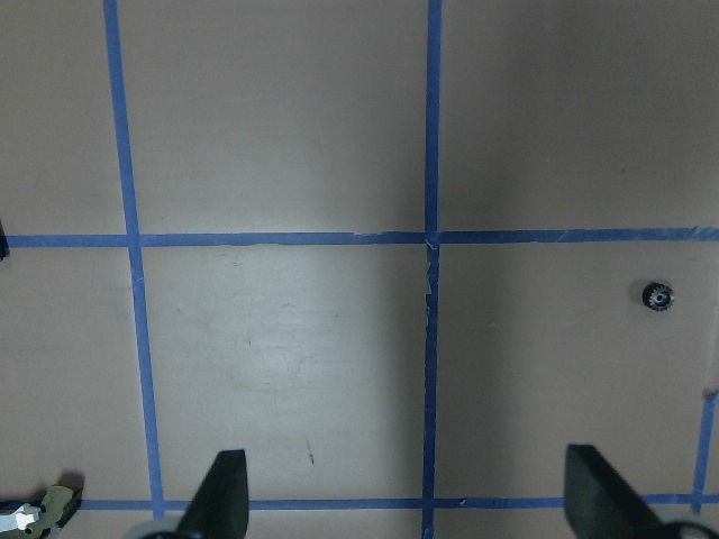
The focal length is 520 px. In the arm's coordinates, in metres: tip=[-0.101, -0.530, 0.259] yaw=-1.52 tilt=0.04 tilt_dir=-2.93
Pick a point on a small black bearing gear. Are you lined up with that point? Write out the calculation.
Small black bearing gear: at (657, 297)
Spot straight below the gripper: (377, 290)
Offset right in the picture ≈ 0.228 m
Offset up in the picture ≈ -0.009 m
Picture right, in the arm's axes = (cos(yaw), sin(yaw)) = (cos(-1.52), sin(-1.52)) = (0.051, -0.999)
Picture up, in the arm's axes = (-sin(yaw), cos(yaw)) = (0.999, 0.051)
Move = offset right * picture right + offset up * picture up = 0.228 * (0.051, -0.999) + (-0.009) * (0.999, 0.051) = (0.003, -0.228) m
New position = tip + move = (-0.101, -0.530) + (0.003, -0.228) = (-0.098, -0.758) m
Distance to move = sqrt(0.003^2 + (-0.228)^2) = 0.228 m
Lined up (within 0.02 m)? 0.228 >= 0.02, so no
